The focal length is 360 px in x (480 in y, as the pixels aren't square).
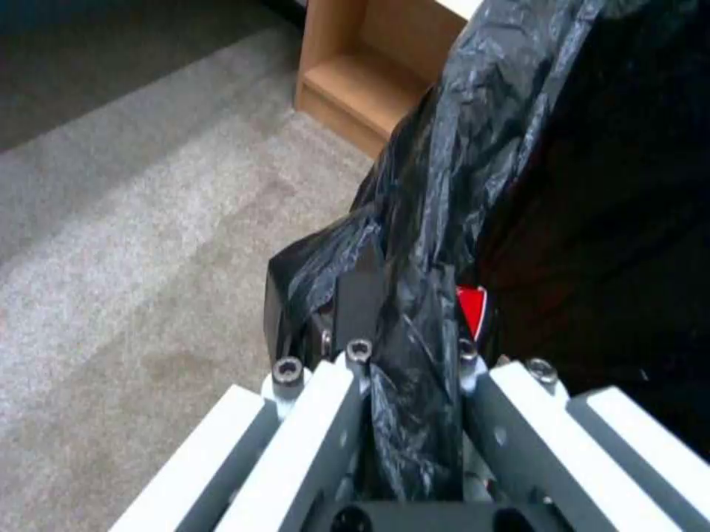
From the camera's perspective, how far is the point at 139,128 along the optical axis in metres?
0.649

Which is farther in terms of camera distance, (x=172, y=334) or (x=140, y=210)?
(x=140, y=210)

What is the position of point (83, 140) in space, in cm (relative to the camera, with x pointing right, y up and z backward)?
(-44.8, 15.4, -59.6)

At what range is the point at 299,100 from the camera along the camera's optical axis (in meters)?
0.833

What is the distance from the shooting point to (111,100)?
66.8 cm

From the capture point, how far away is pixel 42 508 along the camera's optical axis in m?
0.335

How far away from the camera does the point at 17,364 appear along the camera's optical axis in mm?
392

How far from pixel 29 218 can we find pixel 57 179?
69 mm

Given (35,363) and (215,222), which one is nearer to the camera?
(35,363)

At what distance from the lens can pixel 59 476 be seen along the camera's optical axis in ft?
1.152

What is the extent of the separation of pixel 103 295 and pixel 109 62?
0.460m

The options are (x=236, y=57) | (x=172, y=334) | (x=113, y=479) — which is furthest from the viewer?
(x=236, y=57)

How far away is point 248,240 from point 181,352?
178 millimetres

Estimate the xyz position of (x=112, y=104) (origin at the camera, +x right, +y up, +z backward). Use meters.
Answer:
(-0.444, 0.220, -0.662)

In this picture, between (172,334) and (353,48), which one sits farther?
(353,48)

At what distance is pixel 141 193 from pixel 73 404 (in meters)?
0.272

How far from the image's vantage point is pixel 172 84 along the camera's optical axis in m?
0.749

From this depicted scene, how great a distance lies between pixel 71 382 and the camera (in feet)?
1.308

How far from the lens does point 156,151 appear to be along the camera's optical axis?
632mm

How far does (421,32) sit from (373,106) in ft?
0.850

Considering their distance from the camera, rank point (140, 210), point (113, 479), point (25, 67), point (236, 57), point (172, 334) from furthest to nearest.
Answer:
point (236, 57) → point (25, 67) → point (140, 210) → point (172, 334) → point (113, 479)

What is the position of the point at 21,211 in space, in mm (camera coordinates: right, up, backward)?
(-455, 54, -492)

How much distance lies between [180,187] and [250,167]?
12.9 cm
